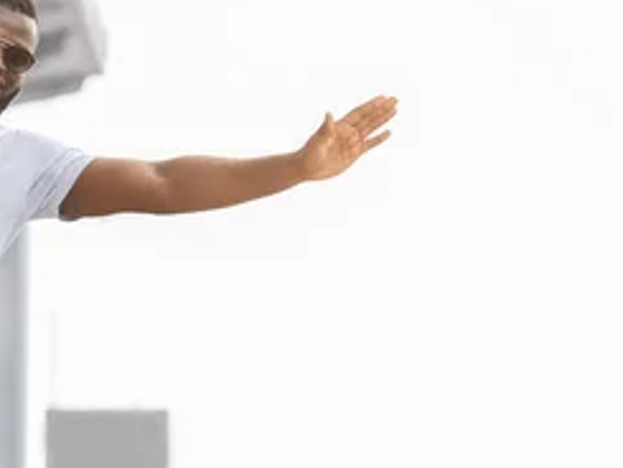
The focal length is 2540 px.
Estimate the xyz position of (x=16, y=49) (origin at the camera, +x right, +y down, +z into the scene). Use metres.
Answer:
(-0.53, -0.33, 4.52)

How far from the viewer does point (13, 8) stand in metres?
4.54

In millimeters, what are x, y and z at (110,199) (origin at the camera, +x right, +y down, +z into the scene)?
(-375, -64, 4735)

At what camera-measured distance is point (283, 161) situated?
15.2 feet

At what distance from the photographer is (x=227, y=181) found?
15.4 ft

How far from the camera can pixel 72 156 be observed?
471 cm

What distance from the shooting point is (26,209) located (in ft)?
15.5

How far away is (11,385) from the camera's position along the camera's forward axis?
14915mm

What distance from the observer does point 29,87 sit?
1093 inches

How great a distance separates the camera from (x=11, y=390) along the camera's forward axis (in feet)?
48.9

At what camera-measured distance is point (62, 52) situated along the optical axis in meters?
29.3
